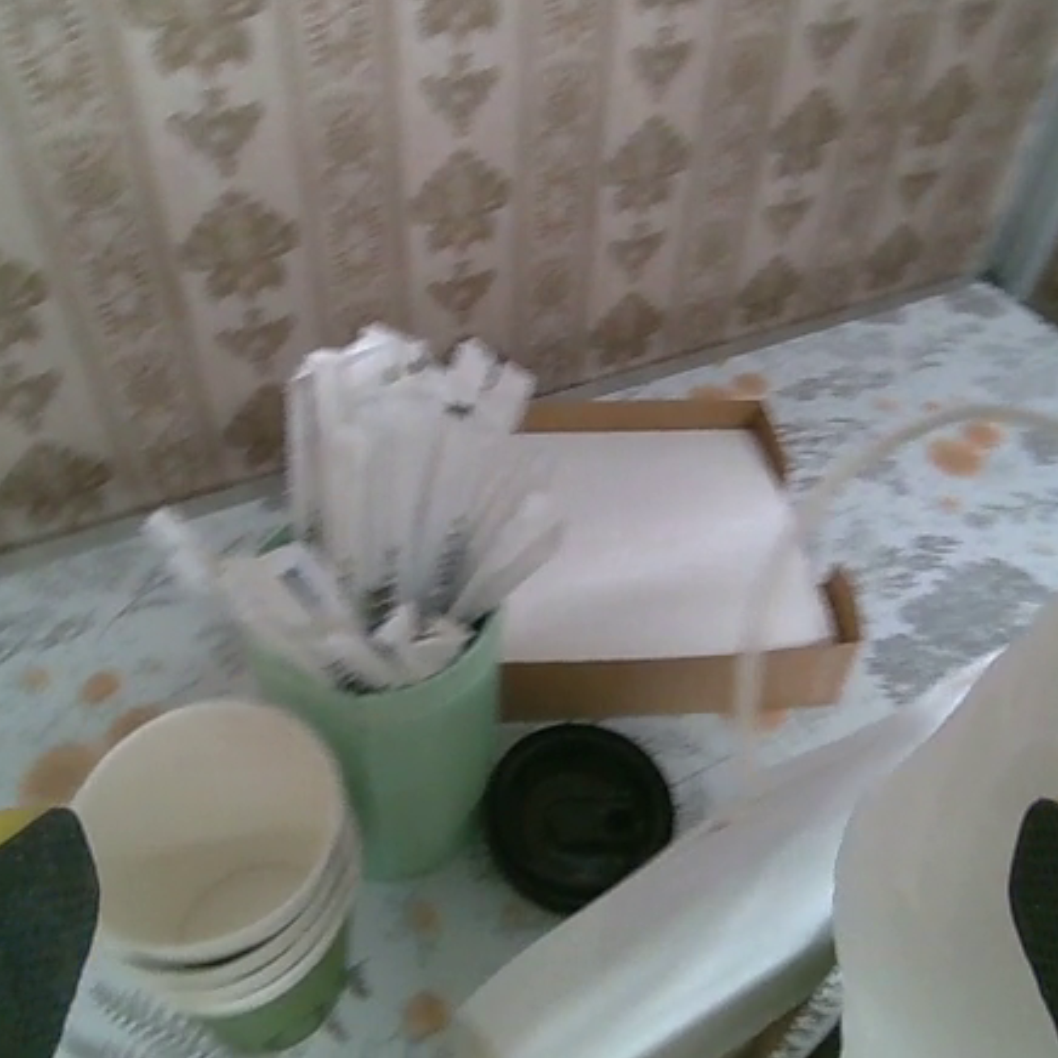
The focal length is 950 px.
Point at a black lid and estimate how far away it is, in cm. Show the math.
Pixel: (581, 814)
Edges: (499, 864), (644, 755)
Size in the image = sqrt((644 - 499)^2 + (864 - 755)^2) = 181 px
Actual size ≈ 8.7 cm
Distance = focal length * actual size / size in the image = 950 * 8.7 / 181 = 45.7 cm
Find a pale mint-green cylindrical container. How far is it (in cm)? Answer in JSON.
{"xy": [413, 748], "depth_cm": 37.6}
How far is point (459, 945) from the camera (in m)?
0.432
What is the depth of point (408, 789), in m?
0.397
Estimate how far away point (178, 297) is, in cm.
55.7
